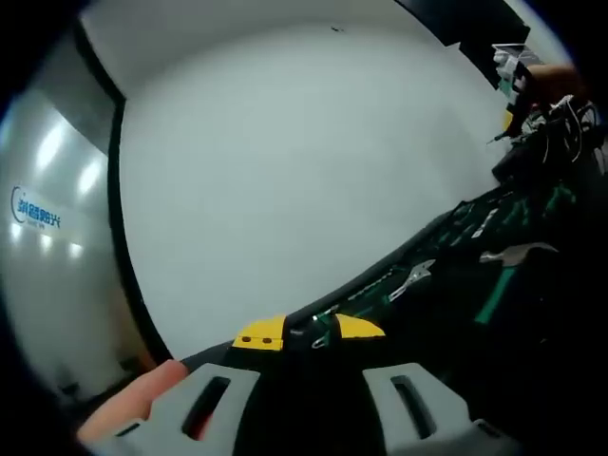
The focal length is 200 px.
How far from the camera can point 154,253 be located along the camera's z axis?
0.569 metres

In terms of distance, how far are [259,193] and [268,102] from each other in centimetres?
43.7

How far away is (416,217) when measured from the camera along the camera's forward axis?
0.710 m

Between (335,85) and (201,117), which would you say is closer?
(201,117)

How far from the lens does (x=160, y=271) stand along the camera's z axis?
22.01 inches

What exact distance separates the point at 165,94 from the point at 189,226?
0.831 m

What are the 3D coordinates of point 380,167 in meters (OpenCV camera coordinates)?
(0.282, -0.236, 0.729)

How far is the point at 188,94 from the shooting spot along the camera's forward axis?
28.31 inches

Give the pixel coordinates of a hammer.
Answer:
(519, 253)

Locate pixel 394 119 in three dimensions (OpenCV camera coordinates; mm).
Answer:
(411, -518, 796)

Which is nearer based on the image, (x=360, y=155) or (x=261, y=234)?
(x=261, y=234)

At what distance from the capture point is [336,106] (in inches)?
30.30

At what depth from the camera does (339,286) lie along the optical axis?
0.626 m

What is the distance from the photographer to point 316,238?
0.648 metres

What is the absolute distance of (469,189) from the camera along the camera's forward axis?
78.6cm

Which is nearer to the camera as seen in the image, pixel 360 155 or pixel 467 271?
pixel 467 271

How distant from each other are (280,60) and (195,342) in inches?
53.71

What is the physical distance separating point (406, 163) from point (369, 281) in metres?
0.620
